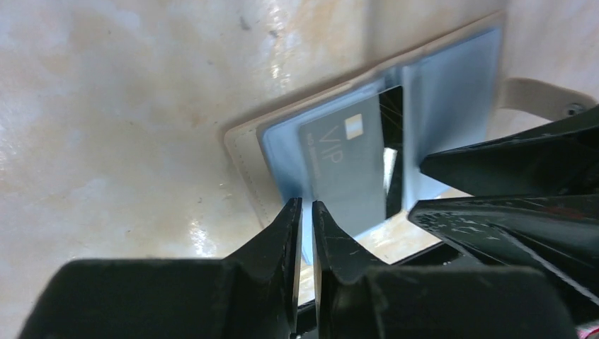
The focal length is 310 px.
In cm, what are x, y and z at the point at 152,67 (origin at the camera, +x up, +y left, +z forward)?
(3.4, 4.9, 10.3)

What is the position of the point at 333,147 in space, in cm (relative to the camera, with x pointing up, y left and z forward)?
(1.0, -1.6, 14.6)

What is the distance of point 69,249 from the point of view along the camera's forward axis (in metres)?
0.122

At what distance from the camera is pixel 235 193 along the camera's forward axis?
0.142 meters

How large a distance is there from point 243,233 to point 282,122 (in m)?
0.062

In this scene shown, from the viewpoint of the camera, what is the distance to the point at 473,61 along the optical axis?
0.158 metres

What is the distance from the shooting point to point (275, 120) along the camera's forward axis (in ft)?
0.432

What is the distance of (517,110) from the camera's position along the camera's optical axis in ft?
0.630

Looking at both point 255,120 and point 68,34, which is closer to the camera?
point 68,34

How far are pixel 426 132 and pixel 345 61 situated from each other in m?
0.066

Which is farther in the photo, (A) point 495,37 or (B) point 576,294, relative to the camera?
(A) point 495,37

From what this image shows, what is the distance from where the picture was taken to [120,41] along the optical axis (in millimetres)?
96

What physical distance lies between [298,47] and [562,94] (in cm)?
15.5

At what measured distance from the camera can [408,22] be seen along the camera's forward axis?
136 mm

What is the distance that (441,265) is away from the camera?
27.0cm

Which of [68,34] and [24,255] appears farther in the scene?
[24,255]

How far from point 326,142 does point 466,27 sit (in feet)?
0.306

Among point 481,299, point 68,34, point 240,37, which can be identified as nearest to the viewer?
point 481,299

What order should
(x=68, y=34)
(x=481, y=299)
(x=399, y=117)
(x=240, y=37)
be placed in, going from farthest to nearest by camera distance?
(x=399, y=117) > (x=240, y=37) > (x=68, y=34) > (x=481, y=299)

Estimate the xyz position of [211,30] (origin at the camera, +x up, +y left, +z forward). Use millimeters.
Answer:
(48, 30, 105)

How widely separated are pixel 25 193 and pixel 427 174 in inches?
7.14

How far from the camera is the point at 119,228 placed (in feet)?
0.415

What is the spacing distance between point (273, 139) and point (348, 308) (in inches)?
3.74
